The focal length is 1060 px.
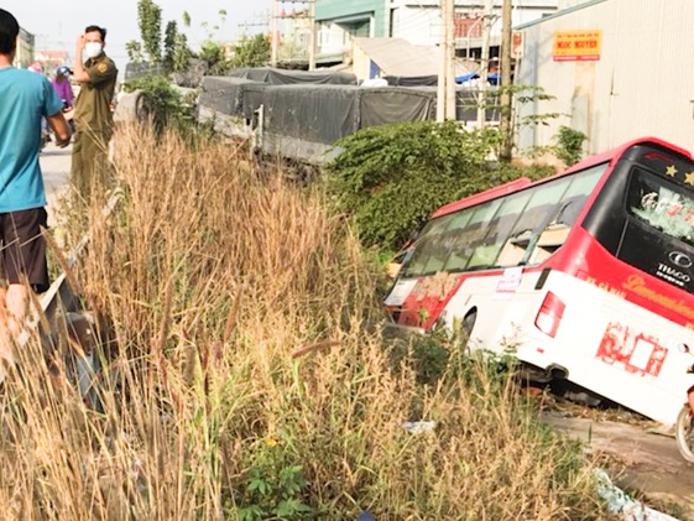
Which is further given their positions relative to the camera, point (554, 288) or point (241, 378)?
point (554, 288)

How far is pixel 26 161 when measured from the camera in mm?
5883

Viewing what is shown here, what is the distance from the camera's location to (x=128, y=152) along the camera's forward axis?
366 inches

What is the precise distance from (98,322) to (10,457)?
2.13m

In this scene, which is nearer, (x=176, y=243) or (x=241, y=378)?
(x=241, y=378)

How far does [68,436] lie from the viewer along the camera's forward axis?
3169 millimetres

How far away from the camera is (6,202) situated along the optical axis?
5.79 metres

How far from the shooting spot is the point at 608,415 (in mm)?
9555

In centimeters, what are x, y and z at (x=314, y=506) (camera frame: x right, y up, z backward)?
(-14, -104, -448)

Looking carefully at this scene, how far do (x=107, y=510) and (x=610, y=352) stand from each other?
696 centimetres

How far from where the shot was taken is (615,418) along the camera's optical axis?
9454mm

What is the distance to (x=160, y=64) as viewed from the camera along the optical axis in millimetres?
44238

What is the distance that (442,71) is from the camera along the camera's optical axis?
22.4 m

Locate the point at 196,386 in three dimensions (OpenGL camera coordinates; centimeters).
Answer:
(-58, -48, -409)

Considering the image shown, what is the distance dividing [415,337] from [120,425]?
5.83 m

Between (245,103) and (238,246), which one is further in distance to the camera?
(245,103)

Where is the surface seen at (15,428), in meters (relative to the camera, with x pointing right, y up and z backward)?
(-1.03, -0.52, -3.32)

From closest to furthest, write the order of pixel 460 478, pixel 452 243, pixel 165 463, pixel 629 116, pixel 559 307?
pixel 165 463 → pixel 460 478 → pixel 559 307 → pixel 452 243 → pixel 629 116

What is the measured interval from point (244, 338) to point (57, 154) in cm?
1895

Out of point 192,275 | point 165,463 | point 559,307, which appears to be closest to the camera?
point 165,463

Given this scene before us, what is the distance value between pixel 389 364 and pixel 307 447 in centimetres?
168

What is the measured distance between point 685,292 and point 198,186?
14.3 feet

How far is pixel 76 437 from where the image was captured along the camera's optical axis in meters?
3.17
